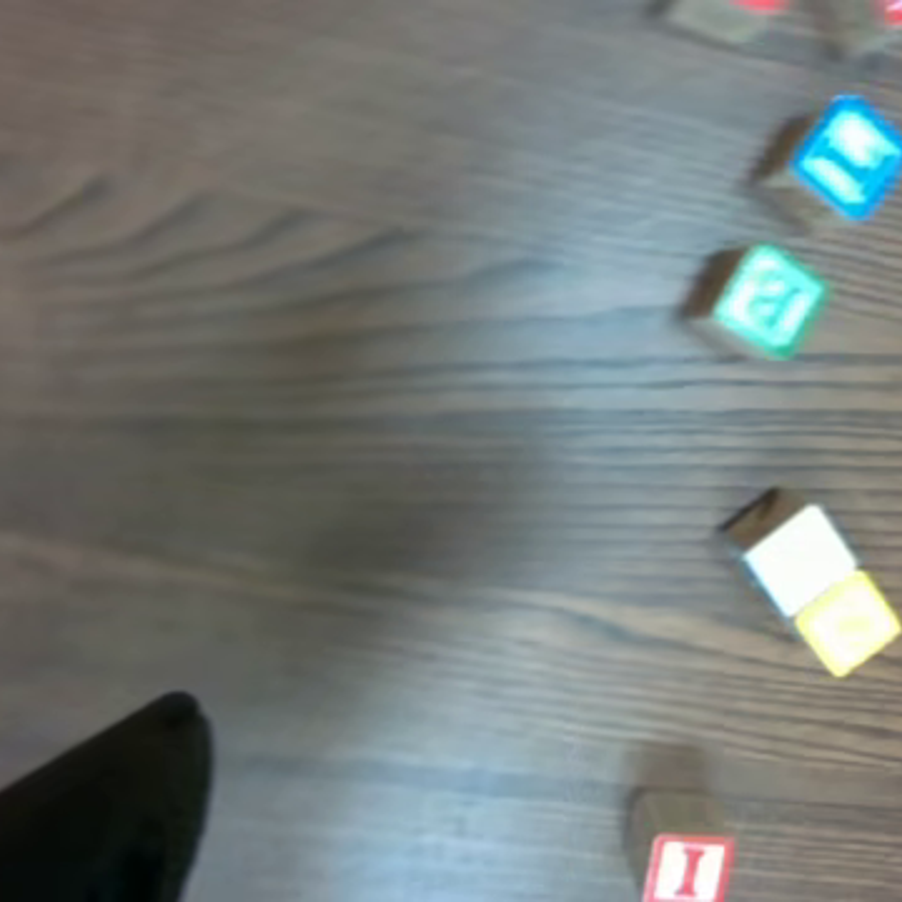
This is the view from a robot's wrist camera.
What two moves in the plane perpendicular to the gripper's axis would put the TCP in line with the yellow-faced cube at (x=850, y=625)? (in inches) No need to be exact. 4 inches to the right and 4 inches down
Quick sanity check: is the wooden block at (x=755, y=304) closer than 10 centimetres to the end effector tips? No
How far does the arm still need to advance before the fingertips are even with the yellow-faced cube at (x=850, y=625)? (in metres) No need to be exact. About 0.16 metres
